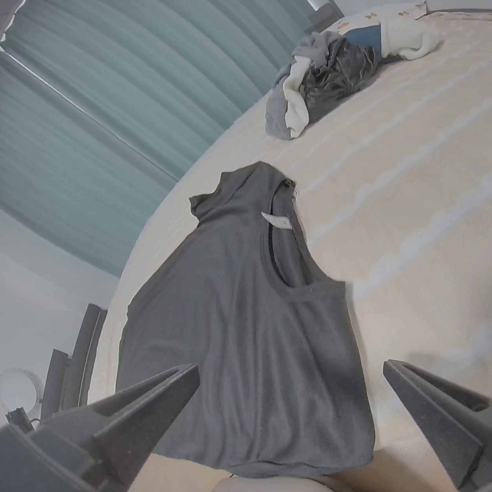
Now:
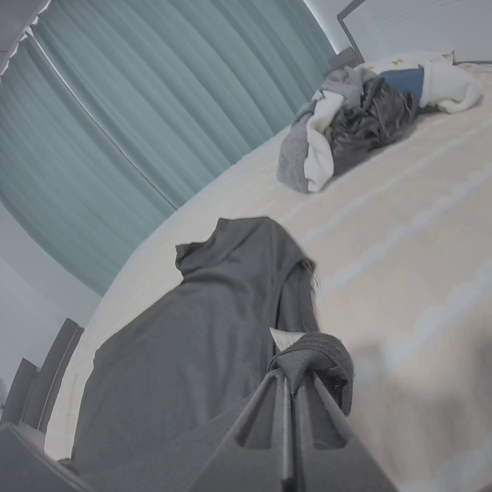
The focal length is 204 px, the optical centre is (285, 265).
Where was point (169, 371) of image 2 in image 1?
[197, 283]
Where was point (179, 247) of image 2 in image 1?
[192, 199]
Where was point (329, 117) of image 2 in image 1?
[300, 77]
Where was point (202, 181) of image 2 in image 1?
[198, 149]
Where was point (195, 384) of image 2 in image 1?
[217, 280]
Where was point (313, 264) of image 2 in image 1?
[294, 182]
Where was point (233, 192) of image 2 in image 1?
[230, 152]
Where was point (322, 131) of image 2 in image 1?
[297, 89]
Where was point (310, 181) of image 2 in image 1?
[291, 130]
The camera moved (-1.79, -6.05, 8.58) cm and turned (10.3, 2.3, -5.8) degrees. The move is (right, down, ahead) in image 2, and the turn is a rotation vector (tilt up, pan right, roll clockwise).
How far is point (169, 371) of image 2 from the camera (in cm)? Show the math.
Match in image 1: (197, 283)
Lens distortion: too large to triangulate
Depth ≈ 20.9 cm
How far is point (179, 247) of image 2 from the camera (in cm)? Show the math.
Match in image 1: (192, 199)
Lens distortion: too large to triangulate
Depth ≈ 36.0 cm
